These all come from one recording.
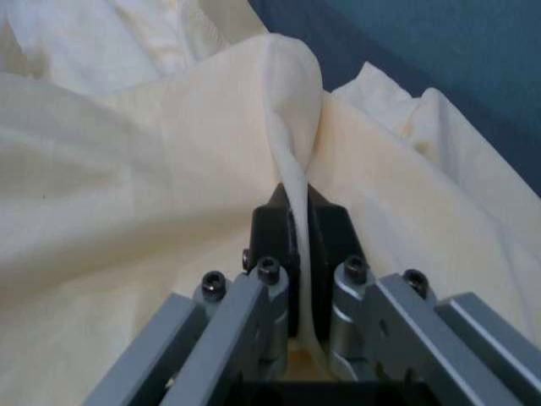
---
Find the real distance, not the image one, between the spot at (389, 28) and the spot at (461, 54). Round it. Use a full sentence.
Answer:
The distance of the spot at (389, 28) from the spot at (461, 54) is about 9 centimetres.
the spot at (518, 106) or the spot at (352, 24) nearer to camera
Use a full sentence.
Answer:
From the camera's viewpoint, the closer of the spot at (518, 106) and the spot at (352, 24) is the spot at (518, 106).
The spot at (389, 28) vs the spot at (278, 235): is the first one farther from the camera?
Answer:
yes
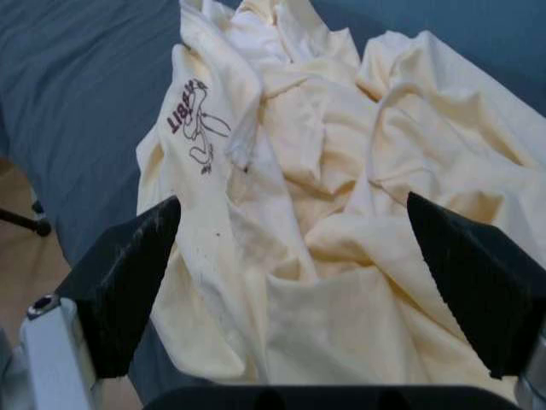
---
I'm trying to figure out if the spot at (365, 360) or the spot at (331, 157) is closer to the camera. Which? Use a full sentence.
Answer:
Between the spot at (365, 360) and the spot at (331, 157), the lens is nearest to the spot at (365, 360).
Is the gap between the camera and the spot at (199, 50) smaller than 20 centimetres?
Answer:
no
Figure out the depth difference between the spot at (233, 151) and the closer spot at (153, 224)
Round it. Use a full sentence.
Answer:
With the spot at (153, 224) set to zero depth, the spot at (233, 151) sits at 15 centimetres.
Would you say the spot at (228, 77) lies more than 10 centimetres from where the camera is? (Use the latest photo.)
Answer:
yes
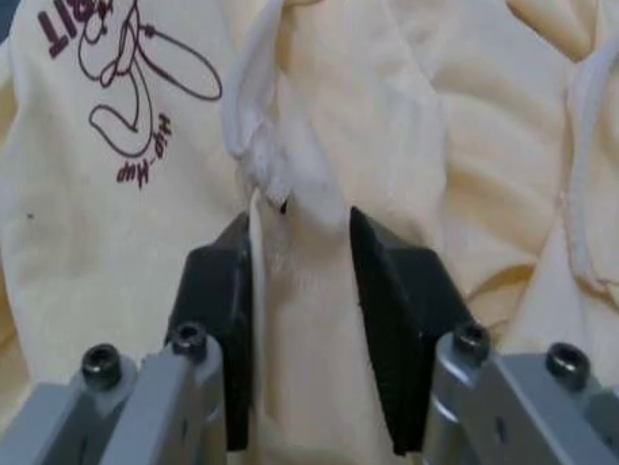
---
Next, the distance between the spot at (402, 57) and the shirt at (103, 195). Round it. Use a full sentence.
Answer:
As the crow flies, the spot at (402, 57) to the shirt at (103, 195) is 12 centimetres.
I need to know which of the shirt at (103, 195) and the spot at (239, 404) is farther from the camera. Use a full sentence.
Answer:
Given the shirt at (103, 195) and the spot at (239, 404), the farther one from the lens is the shirt at (103, 195).
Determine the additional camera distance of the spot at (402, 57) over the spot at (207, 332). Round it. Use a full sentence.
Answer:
The offset in depth of the spot at (402, 57) relative to the spot at (207, 332) is 9 centimetres.
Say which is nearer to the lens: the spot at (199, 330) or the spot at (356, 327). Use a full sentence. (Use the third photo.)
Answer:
When the spot at (199, 330) and the spot at (356, 327) are compared by distance to the camera, the closer is the spot at (199, 330).
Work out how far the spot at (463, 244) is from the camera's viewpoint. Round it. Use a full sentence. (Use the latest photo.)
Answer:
The distance from the camera to the spot at (463, 244) is 15 centimetres.
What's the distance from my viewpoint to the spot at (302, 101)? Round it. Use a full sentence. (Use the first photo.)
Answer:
The range from the camera to the spot at (302, 101) is 16 centimetres.
